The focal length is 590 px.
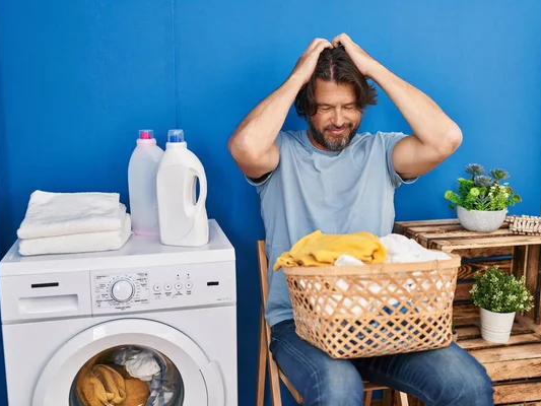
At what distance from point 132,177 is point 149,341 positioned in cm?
52

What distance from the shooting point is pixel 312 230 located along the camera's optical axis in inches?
73.0

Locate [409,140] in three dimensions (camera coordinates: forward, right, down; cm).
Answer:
(184, 43, -19)

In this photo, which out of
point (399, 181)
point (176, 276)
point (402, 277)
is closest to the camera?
point (402, 277)

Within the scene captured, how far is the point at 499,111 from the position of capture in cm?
230

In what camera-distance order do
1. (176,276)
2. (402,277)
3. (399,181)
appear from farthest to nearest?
(399,181)
(176,276)
(402,277)

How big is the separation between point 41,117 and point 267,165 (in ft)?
2.62

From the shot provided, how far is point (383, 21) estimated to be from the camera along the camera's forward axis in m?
2.15

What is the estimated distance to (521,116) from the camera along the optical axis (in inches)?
91.5

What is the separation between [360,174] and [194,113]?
62 cm

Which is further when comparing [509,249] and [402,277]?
[509,249]

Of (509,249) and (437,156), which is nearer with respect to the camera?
(437,156)

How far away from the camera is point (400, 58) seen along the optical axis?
7.16ft

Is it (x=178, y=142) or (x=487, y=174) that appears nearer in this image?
(x=178, y=142)

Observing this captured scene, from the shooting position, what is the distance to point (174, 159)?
169cm

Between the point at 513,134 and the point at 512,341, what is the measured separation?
80 centimetres

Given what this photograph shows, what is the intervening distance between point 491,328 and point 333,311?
0.89m

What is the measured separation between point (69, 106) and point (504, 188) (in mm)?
1492

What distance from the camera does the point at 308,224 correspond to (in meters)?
1.86

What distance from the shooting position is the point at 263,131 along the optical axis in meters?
1.72

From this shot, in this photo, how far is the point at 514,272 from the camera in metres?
2.24

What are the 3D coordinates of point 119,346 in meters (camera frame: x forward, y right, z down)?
(1.72, -0.44, 0.42)

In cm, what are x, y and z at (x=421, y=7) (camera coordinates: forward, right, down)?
(216, 55, -71)
